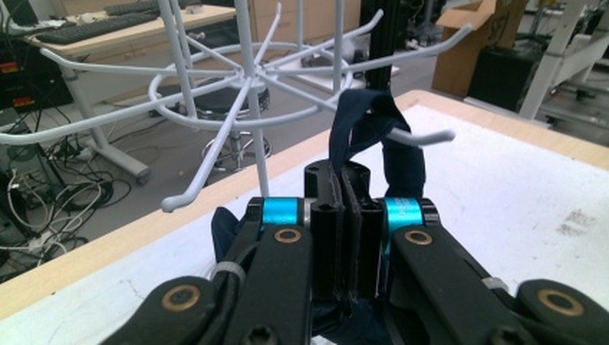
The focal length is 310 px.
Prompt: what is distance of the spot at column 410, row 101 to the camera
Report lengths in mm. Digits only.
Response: 632

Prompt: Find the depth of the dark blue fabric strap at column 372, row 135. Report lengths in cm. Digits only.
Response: 11.1

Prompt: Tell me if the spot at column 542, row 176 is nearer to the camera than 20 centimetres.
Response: No

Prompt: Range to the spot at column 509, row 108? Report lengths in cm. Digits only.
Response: 192.8

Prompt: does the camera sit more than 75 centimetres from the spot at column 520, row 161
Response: No

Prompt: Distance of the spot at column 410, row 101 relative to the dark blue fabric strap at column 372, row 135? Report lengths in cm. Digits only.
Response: 57.0

